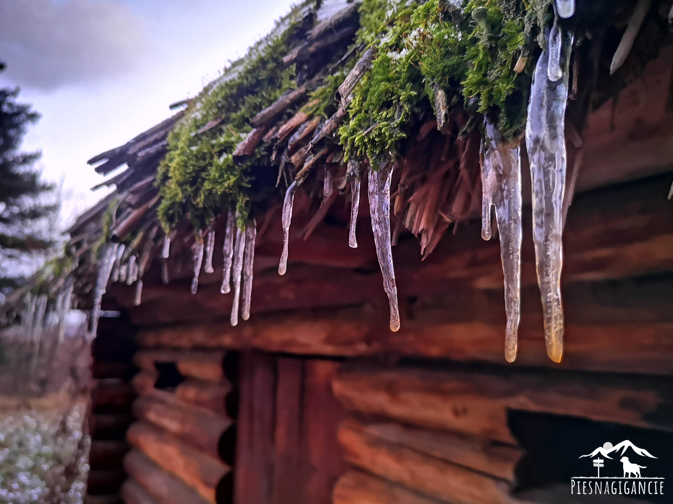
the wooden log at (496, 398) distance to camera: 5.4 ft
